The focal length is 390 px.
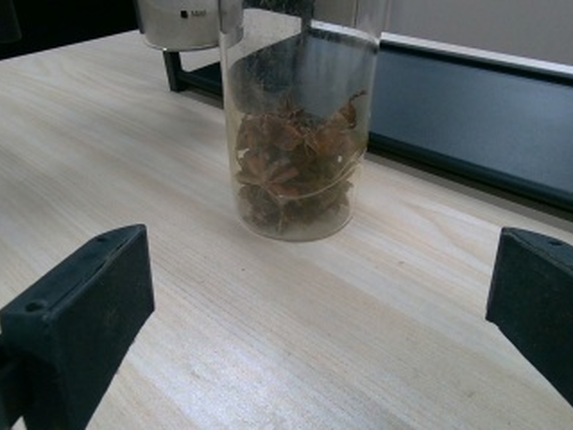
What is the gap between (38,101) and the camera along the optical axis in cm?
32.0

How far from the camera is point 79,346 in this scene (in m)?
0.065

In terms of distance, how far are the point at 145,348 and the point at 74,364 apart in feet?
0.276

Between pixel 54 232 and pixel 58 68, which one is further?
pixel 58 68

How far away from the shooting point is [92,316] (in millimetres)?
68

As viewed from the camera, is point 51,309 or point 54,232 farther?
point 54,232

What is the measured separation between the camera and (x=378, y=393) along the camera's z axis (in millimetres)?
131

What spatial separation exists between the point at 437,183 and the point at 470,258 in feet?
0.205

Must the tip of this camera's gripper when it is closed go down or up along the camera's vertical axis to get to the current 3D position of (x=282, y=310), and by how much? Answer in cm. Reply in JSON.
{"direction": "down", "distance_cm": 3.2}

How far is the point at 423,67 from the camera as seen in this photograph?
0.363 m

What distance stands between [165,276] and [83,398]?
10.5 centimetres

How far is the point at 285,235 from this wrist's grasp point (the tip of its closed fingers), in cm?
7.5

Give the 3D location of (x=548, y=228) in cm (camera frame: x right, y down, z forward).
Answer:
(13.4, 0.7, 19.9)

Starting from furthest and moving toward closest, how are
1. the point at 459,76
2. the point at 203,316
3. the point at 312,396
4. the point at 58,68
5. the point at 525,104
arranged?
the point at 58,68
the point at 459,76
the point at 525,104
the point at 203,316
the point at 312,396

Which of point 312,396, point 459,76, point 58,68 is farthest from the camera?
point 58,68

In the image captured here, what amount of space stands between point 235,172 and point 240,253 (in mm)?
38

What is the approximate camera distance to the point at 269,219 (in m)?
0.184

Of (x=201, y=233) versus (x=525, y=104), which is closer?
(x=201, y=233)

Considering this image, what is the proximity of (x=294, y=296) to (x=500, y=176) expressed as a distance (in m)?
0.135

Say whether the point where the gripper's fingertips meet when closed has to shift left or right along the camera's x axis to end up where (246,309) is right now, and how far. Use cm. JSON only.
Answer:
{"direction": "left", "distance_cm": 2.4}

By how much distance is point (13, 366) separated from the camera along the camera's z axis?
0.191 ft

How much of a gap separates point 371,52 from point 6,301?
0.180m

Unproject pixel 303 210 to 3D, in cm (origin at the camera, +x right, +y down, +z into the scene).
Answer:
(0.8, -0.2, 17.8)

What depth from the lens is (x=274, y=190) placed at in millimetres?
174

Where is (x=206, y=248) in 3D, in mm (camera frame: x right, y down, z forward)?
(-38, 16, 184)

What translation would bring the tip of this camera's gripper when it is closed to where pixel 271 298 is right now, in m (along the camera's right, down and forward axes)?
(-0.014, 0.028, 0.049)

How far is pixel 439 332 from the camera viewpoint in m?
0.149
